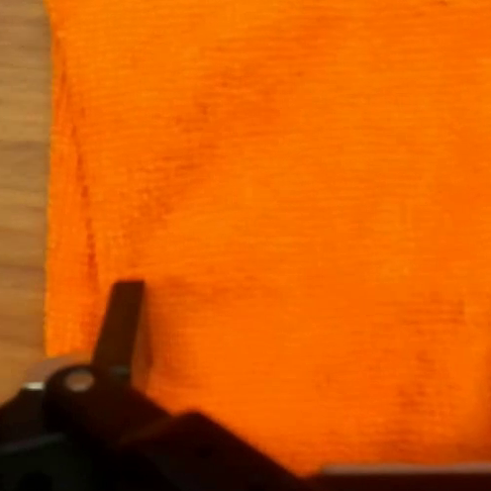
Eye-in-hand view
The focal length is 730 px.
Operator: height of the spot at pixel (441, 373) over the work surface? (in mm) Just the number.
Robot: 0
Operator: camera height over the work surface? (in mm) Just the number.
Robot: 169
